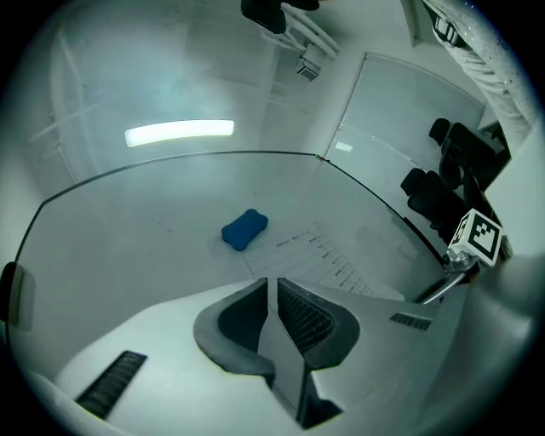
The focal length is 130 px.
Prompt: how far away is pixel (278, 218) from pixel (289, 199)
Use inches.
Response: 3.1 inches

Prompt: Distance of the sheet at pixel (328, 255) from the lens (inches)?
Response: 8.0 inches

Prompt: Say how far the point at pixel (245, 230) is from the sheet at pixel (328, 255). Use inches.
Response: 5.6 inches

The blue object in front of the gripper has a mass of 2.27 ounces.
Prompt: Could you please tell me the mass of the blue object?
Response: 2.27 ounces

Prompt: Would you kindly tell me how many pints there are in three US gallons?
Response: There are 24 US pints in three US gallons.

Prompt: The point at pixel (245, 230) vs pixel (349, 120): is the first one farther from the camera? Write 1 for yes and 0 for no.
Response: 0

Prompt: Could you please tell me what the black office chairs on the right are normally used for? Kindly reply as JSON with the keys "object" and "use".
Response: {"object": "office chair", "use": "sitting on, usually while working at a desk or table"}

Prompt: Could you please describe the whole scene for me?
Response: A wide-angle camera looks past a pair of dark gripper jaws towards a glossy pale surface with a dark edge. A blue object with a pinched middle and a pale sheet with lines of writing are in front of the gripper. Black chairs and a cube with a black-and-white marker can be seen on the right, and a bright light is reflected above the surface's edge.

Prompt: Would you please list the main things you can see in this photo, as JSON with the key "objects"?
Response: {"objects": ["gripper jaws", "blue object with a pinched middle", "sheet with writing", "glossy white surface with a dark edge", "black chairs", "cube with a black-and-white marker", "reflection of a light"]}

